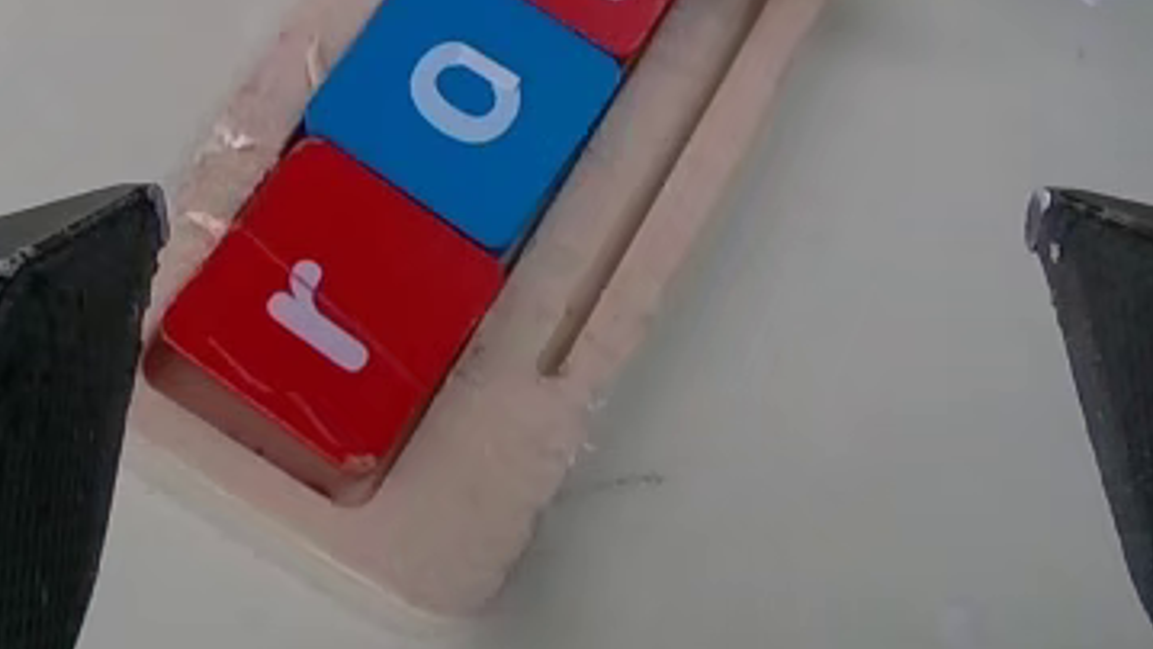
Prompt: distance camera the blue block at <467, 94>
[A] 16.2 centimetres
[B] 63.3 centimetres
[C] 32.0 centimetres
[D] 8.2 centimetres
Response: A

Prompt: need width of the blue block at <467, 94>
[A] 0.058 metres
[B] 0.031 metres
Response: B

